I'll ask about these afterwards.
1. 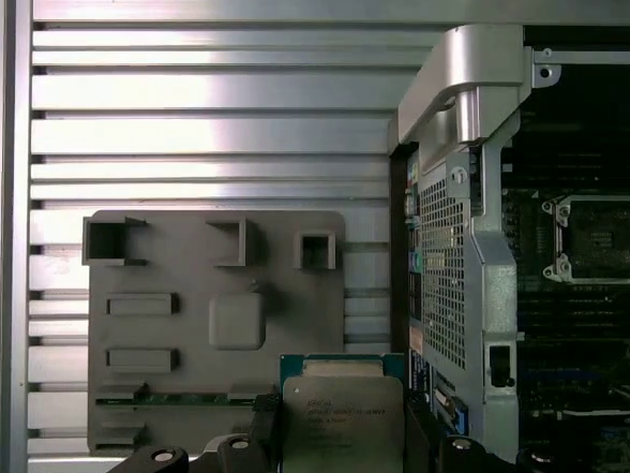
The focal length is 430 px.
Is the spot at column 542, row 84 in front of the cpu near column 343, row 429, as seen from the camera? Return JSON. {"result": false}
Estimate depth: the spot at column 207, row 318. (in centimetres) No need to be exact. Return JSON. {"result_cm": 36}
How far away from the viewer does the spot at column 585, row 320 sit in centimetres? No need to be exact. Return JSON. {"result_cm": 35}
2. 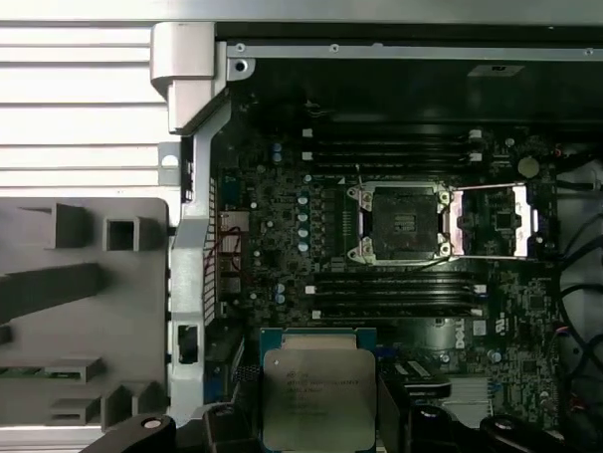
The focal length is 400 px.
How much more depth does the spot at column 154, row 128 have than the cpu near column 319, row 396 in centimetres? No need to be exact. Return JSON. {"result_cm": 23}
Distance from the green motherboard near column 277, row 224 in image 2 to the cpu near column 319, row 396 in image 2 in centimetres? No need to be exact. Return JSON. {"result_cm": 22}
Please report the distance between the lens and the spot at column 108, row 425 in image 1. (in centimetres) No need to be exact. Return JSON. {"result_cm": 36}
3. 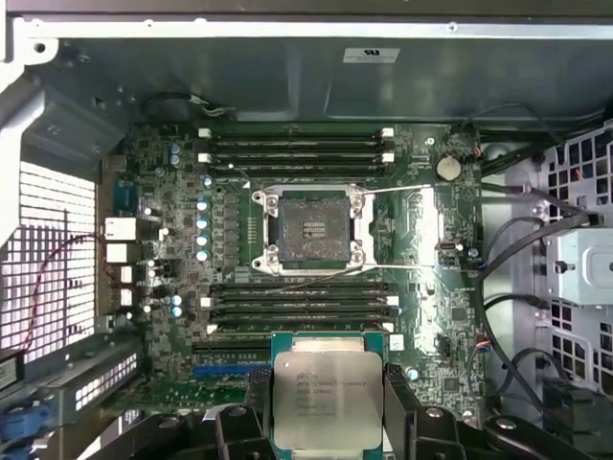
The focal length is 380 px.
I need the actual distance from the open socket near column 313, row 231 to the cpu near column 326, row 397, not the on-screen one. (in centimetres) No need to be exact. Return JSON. {"result_cm": 18}
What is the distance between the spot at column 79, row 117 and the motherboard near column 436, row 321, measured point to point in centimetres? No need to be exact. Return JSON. {"result_cm": 30}
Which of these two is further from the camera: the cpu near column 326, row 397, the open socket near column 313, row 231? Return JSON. {"result": "open socket"}
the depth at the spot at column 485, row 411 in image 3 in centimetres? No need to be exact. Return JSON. {"result_cm": 31}
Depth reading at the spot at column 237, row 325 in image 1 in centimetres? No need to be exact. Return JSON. {"result_cm": 23}
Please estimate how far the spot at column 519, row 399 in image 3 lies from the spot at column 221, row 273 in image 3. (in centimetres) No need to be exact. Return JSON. {"result_cm": 27}
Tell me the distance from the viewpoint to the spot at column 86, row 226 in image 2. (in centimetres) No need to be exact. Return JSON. {"result_cm": 36}
